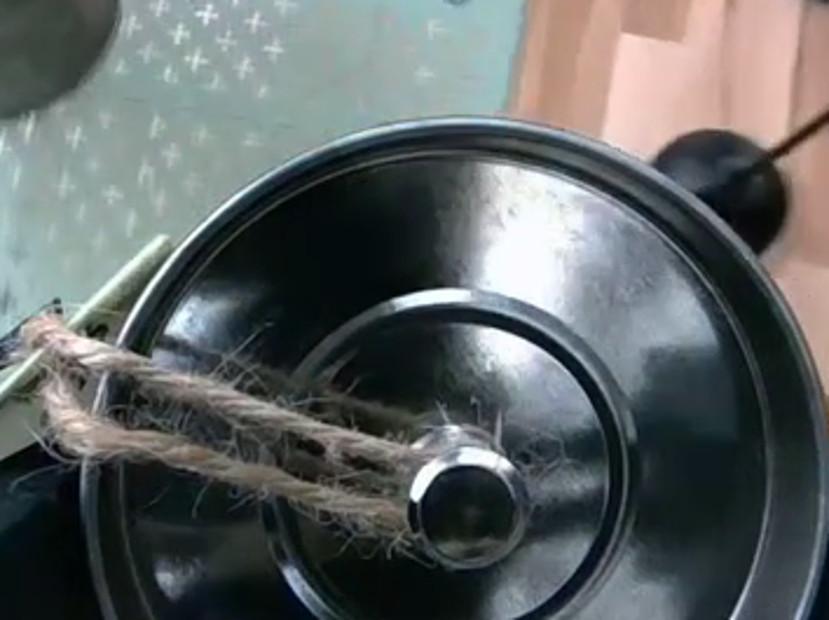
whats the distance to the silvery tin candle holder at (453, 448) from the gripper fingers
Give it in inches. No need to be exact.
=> The silvery tin candle holder at (453, 448) is 1 in away.
